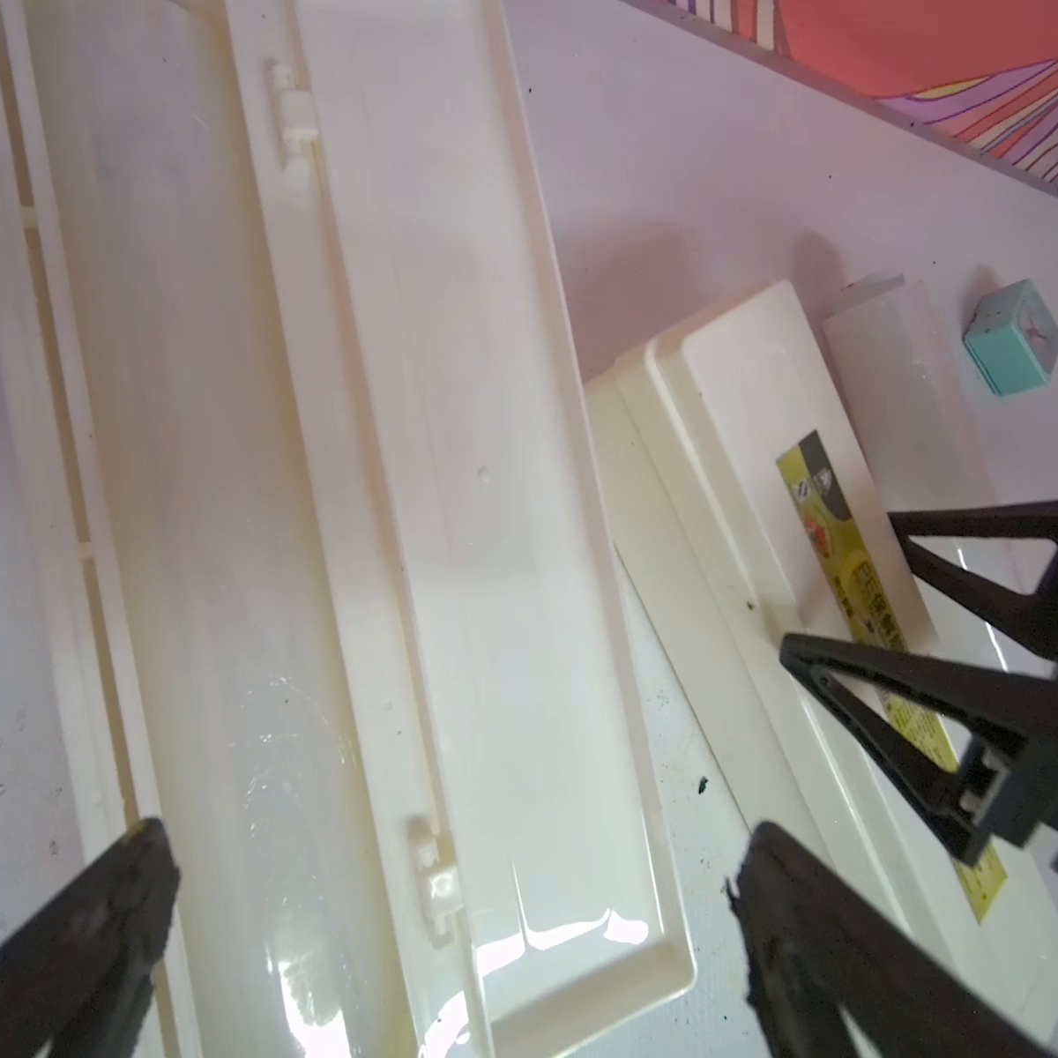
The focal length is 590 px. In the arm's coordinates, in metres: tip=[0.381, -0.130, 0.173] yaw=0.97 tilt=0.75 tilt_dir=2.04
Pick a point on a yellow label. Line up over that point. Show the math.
Yellow label: at (806, 468)
Where the gripper would land: (286, 720)
Error right in the image ≈ 0.192 m
Error up in the image ≈ 0.094 m
Image right, in the arm's axes = (cos(yaw), sin(yaw)) = (cos(0.97), sin(0.97)) = (0.565, 0.825)
Image up, in the arm's axes = (-sin(yaw), cos(yaw)) = (-0.825, 0.565)
Move = error right · image right + error up · image up = 0.192 · (0.565, 0.825) + 0.094 · (-0.825, 0.565) = (0.031, 0.212) m
Target = tip + move = (0.381, -0.130) + (0.031, 0.212) = (0.412, 0.082) m
Distance to move = √(0.031² + 0.212²) = 0.214 m
Lined up to begin with (within 0.02 m)? 0.214 ≥ 0.02, so no
